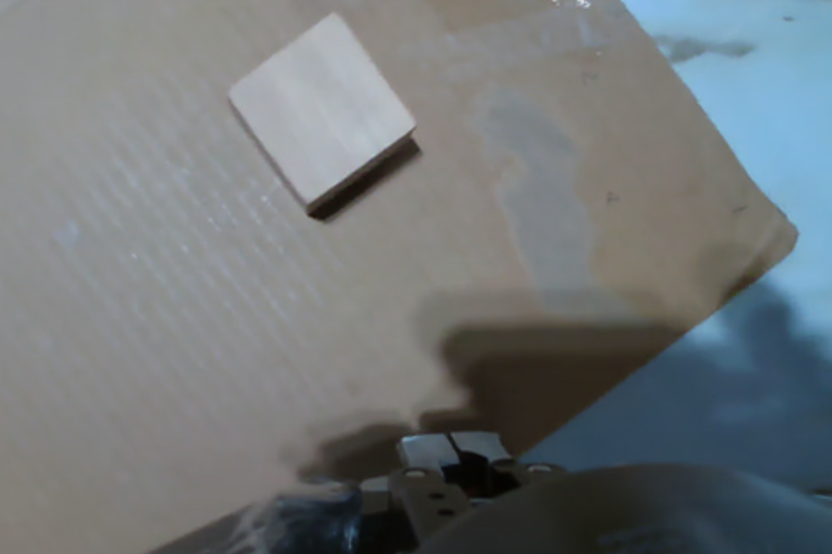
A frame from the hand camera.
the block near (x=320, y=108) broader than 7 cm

no

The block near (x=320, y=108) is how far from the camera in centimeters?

27.5

